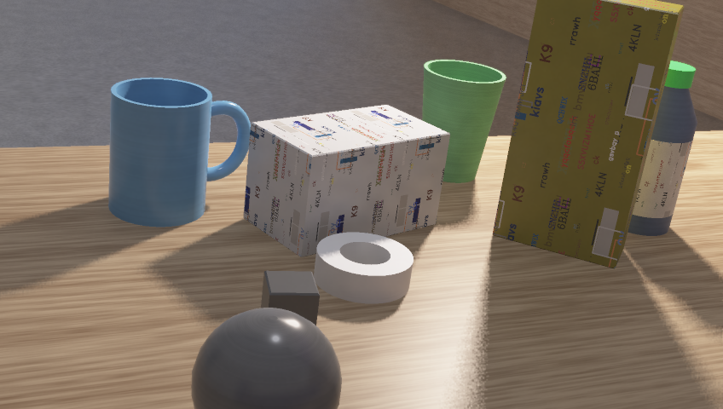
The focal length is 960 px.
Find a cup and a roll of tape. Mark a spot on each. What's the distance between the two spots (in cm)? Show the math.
Cup: at (461, 111), depth: about 75.2 cm
Roll of tape: at (363, 277), depth: about 57.0 cm
Offset in the image plane: about 14.0 cm
Depth offset = 75.2 - 57.0 = 18.2 cm
Straight-line distance = sqrt(offset in the image plane^2 + depth offset^2) = sqrt(14.0^2 + 18.2^2) = 23.0 cm
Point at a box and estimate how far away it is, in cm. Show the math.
Location: (585, 124)
Edge pixels: (518, 104), (650, 137)
Size in the image = sqrt((650 - 518)^2 + (137 - 104)^2) = 136 px
Physical size: about 9.0 cm
Depth = focal length * physical size / size in the image = 960 * 9.0 / 136 = 63.5 cm
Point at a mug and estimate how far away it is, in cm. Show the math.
Location: (165, 150)
Edge pixels: (178, 225), (181, 80)
Size in the image = sqrt((181 - 178)^2 + (225 - 80)^2) = 145 px
Physical size: about 10.2 cm
Depth = focal length * physical size / size in the image = 960 * 10.2 / 145 = 67.5 cm
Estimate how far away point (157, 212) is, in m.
0.635
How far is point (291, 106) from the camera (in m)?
3.025
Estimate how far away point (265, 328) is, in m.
0.408
